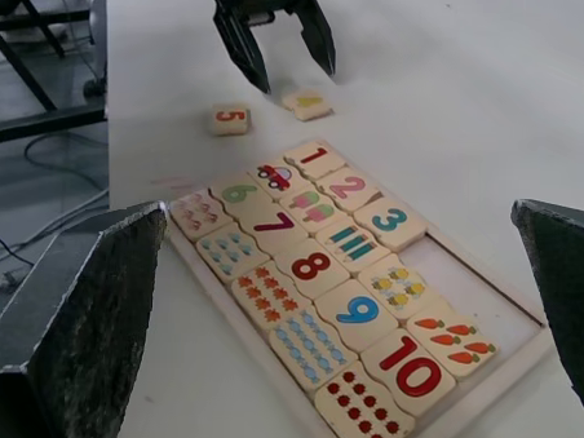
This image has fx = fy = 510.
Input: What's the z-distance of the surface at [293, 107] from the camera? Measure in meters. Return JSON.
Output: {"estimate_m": 0.384}
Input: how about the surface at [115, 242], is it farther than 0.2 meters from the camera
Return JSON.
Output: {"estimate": false}
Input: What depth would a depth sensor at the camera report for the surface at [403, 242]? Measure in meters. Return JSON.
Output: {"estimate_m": 0.274}
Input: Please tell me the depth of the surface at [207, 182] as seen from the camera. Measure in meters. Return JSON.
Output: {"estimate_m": 0.327}
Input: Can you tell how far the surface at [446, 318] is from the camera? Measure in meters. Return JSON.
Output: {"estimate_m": 0.241}
